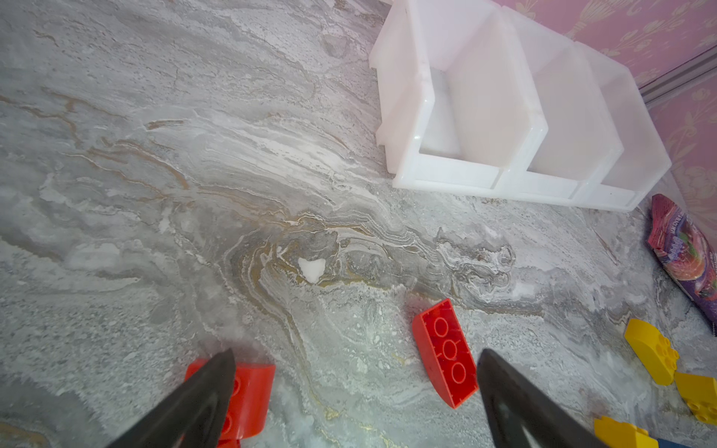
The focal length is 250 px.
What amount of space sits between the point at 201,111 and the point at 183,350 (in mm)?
160

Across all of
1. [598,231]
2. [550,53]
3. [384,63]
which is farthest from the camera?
[598,231]

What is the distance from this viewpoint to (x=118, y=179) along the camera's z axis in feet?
0.538

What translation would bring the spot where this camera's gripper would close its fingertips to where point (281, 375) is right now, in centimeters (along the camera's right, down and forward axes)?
(-4.8, 4.5, 7.2)

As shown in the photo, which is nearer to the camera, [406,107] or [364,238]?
[406,107]

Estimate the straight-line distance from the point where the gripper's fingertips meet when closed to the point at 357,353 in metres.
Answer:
0.102

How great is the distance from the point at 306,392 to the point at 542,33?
0.405 m

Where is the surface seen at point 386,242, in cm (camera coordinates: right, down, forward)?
(2.7, 1.9, 22.3)

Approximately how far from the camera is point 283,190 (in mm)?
202

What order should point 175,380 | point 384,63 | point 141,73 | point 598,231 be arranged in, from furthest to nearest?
point 598,231 → point 384,63 → point 141,73 → point 175,380

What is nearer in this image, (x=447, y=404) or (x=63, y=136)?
(x=63, y=136)

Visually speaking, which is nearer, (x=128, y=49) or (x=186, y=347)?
(x=186, y=347)

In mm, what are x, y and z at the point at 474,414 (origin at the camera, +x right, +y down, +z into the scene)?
(98, 150, 208)

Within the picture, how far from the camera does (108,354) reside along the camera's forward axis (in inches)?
5.46

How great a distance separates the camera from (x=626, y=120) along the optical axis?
33.8 centimetres

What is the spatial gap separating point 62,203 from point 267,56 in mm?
183

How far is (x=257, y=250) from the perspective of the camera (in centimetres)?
18.2

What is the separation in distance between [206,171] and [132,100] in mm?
70

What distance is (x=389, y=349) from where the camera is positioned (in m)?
0.197

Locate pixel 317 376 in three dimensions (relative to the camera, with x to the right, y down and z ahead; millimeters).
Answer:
(-26, 101, 173)

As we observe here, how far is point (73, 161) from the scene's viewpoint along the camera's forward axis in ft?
0.518

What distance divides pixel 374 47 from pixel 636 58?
59.1 centimetres

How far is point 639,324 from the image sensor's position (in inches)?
12.01

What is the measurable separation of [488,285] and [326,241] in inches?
6.62

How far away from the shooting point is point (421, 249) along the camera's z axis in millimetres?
234

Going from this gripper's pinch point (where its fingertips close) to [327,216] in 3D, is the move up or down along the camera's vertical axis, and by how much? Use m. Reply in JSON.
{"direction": "up", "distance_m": 0.053}

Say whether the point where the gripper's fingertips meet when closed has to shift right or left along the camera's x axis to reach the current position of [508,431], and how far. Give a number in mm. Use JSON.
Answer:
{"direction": "right", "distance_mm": 49}
